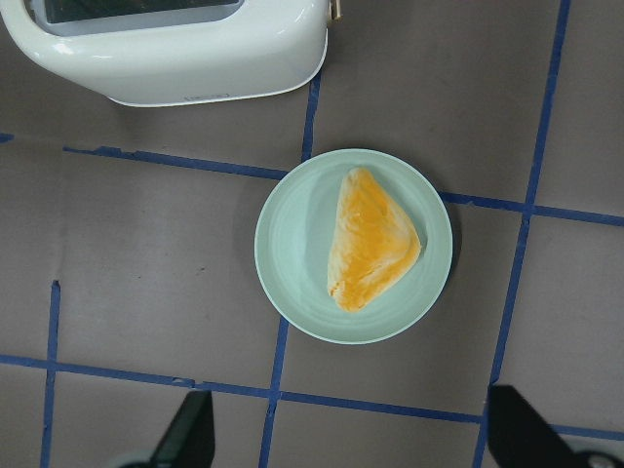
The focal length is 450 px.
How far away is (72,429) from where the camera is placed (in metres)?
0.502

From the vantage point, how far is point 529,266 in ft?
1.578

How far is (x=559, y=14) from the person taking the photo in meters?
0.450

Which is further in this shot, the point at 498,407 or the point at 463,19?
the point at 463,19

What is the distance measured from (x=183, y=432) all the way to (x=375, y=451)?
44.4 cm

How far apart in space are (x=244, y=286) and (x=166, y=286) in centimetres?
8.3

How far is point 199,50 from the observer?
0.990ft

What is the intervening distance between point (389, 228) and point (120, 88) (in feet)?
0.855

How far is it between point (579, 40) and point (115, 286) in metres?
0.540

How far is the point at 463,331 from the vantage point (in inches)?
19.27

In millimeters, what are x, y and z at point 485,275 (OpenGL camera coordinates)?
(182, -44, -482)

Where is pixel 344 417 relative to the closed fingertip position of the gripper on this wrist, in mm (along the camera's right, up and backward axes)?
(22, -146, -341)

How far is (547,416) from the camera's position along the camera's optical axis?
50.2cm

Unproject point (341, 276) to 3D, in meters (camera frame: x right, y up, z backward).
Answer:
(0.027, -0.041, -0.440)

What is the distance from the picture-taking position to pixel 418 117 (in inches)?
18.18

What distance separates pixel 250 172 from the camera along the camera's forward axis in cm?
46.8

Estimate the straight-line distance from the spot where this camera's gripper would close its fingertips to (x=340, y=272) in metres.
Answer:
0.281

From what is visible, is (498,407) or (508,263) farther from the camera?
(508,263)

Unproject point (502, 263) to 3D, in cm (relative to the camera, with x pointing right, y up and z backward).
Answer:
(20.0, -3.1, -48.0)

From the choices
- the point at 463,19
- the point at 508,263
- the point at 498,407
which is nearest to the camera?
the point at 498,407

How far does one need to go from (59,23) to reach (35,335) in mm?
340

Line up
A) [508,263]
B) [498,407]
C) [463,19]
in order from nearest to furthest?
1. [498,407]
2. [463,19]
3. [508,263]

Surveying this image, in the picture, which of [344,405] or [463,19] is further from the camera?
[344,405]

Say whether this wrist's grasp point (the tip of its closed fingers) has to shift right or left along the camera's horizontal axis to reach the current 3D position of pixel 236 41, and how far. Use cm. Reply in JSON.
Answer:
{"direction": "left", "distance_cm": 6.3}

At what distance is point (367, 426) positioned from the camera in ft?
1.649

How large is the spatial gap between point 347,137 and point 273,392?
285 mm

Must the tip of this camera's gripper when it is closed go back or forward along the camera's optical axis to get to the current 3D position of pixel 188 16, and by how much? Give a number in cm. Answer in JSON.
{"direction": "forward", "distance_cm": 14.0}
